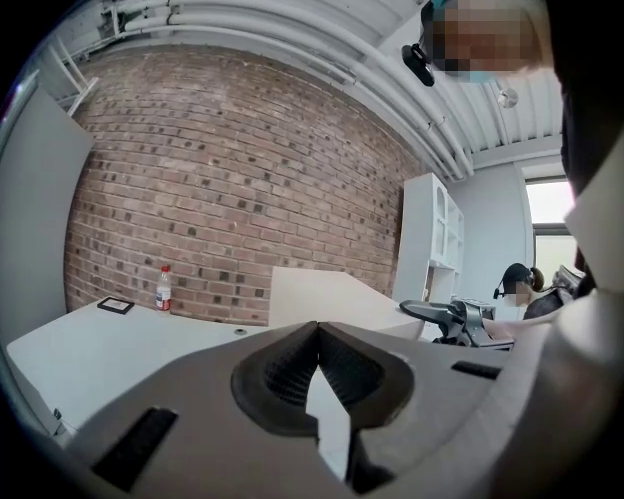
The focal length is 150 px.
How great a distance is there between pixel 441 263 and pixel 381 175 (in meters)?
0.850

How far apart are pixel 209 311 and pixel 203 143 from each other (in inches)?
32.83

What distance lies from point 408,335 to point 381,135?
1.564 m

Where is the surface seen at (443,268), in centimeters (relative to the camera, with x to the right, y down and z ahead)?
(141.9, 20.4, 131.4)

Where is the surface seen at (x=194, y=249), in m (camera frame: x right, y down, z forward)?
(-0.537, -0.001, 0.592)

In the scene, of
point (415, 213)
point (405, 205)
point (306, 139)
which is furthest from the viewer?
point (405, 205)

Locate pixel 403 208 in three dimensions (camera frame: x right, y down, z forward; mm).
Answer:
(761, -344, 1121)

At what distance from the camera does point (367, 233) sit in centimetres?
102.0

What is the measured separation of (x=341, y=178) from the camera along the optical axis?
917 mm

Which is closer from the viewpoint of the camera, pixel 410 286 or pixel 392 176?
pixel 410 286

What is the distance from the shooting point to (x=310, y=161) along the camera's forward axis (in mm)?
821

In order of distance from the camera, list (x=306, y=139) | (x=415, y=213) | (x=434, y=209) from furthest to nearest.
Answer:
(x=415, y=213), (x=434, y=209), (x=306, y=139)

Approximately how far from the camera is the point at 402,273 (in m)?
1.034

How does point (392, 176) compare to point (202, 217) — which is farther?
point (392, 176)

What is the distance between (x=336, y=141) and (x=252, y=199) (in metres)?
0.700

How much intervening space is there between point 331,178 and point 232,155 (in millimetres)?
576

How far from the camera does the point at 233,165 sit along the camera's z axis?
25.51 inches

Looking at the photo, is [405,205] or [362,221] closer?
[362,221]

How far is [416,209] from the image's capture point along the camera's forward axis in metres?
1.009

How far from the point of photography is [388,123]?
3.830ft

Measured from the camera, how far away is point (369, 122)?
104.3 centimetres

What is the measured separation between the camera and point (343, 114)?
0.923m

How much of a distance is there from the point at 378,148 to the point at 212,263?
1.451m
